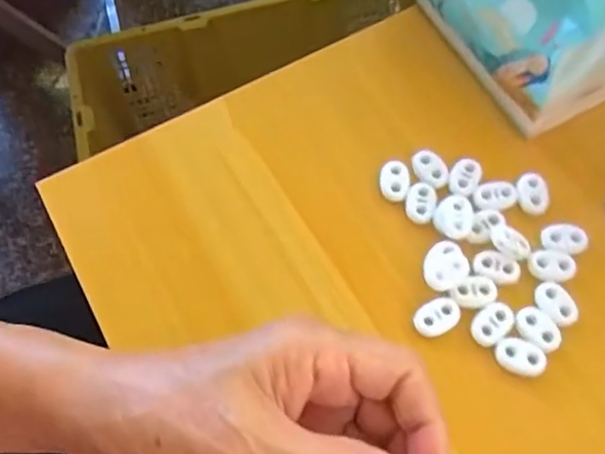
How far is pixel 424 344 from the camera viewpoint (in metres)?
0.29

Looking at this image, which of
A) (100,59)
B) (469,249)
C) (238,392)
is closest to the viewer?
(238,392)

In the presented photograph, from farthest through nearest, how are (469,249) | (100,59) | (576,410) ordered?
(100,59)
(469,249)
(576,410)

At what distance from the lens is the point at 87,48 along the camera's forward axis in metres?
0.74

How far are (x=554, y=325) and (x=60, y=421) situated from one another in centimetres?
21.7

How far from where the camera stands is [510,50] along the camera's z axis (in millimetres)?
316

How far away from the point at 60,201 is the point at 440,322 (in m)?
0.21

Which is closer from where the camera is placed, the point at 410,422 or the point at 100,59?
the point at 410,422

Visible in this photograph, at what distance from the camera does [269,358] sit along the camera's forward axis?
0.729ft

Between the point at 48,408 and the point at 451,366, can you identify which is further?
the point at 451,366

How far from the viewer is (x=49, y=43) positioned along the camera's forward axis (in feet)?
2.70

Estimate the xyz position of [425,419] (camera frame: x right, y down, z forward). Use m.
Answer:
(0.044, 0.068, 0.220)

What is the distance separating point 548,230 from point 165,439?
0.21 meters

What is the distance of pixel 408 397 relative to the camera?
0.22 m

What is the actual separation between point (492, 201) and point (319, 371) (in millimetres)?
146

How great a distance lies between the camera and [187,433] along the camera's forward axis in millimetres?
211

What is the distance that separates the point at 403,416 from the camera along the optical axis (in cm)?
22.4

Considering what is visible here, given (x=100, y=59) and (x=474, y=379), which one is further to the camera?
(x=100, y=59)

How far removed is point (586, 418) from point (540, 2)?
0.635ft

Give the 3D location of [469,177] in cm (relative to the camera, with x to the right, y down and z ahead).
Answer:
(8.7, -2.6, 32.3)

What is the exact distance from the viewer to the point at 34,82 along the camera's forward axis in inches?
40.16

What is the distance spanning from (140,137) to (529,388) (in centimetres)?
23.5

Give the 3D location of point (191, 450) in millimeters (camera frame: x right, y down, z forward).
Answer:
(-38, 76, 211)
